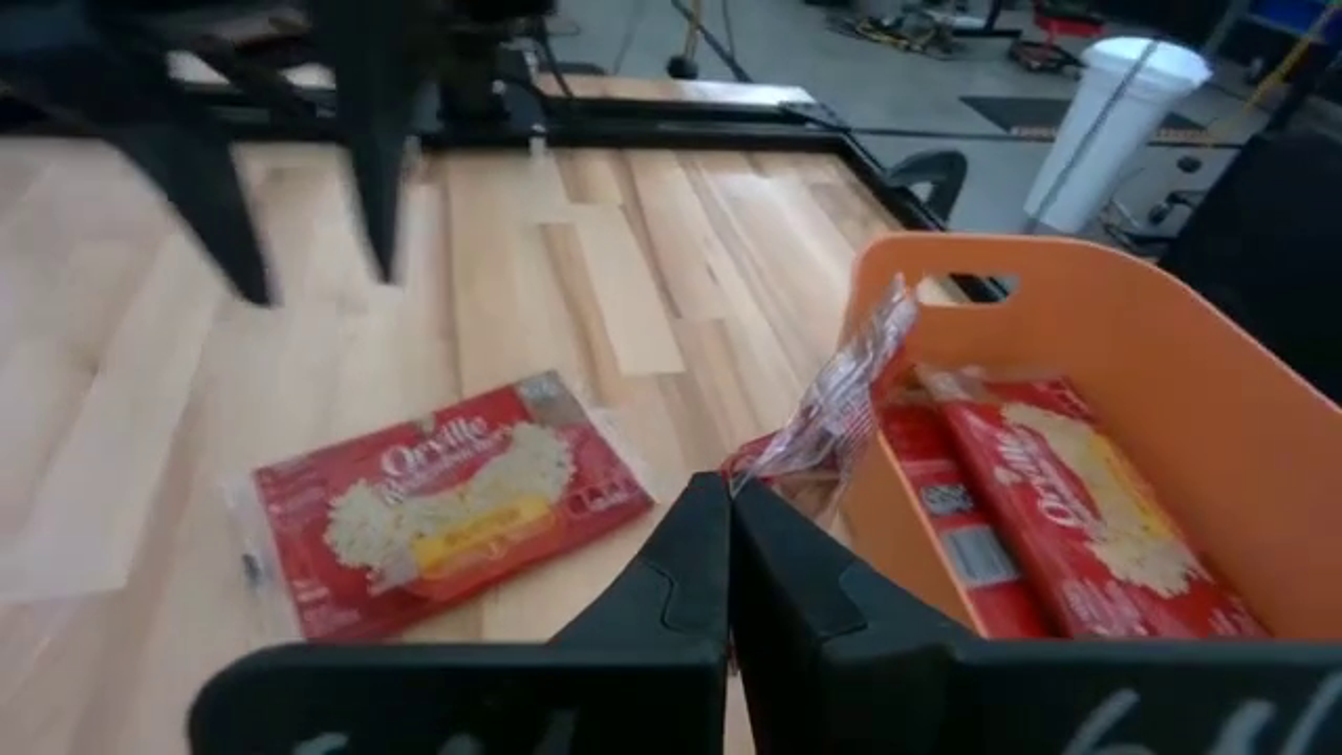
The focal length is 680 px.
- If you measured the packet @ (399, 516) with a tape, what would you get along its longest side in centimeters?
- It's about 17.6 cm long.
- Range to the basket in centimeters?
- About 31.5 cm.
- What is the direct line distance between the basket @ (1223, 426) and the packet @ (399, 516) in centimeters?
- 39.2 cm or so.
